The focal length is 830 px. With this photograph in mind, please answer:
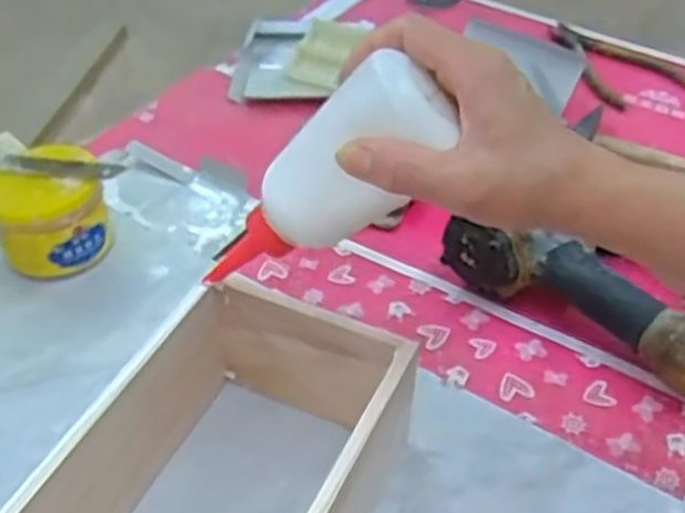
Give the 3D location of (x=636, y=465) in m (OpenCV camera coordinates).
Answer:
(0.174, 0.124, 0.484)

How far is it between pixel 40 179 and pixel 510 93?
0.332 meters

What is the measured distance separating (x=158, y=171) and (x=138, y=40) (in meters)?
0.243

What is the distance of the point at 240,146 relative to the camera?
2.427ft

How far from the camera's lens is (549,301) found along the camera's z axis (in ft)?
1.829

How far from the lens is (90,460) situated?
1.473ft

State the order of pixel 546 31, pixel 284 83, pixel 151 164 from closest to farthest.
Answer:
pixel 151 164, pixel 284 83, pixel 546 31

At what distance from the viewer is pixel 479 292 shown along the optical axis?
57.9 centimetres

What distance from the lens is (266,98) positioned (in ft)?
2.543

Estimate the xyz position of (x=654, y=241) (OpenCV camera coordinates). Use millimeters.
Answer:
(144, -7, 378)

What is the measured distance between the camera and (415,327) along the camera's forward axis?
1.867ft

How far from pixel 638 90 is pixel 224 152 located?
0.401 metres

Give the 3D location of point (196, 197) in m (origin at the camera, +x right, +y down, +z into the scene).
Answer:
(-0.118, -0.048, 0.668)

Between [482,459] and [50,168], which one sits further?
[50,168]

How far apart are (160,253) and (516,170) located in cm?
31.4

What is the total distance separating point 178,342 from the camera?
46.7 centimetres

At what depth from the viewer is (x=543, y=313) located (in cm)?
56.5

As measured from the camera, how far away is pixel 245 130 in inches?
29.82

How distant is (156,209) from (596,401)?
0.369 meters

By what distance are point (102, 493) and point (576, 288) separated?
1.047 ft

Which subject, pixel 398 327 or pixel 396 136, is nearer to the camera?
pixel 396 136

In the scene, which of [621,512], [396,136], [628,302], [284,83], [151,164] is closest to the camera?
[396,136]
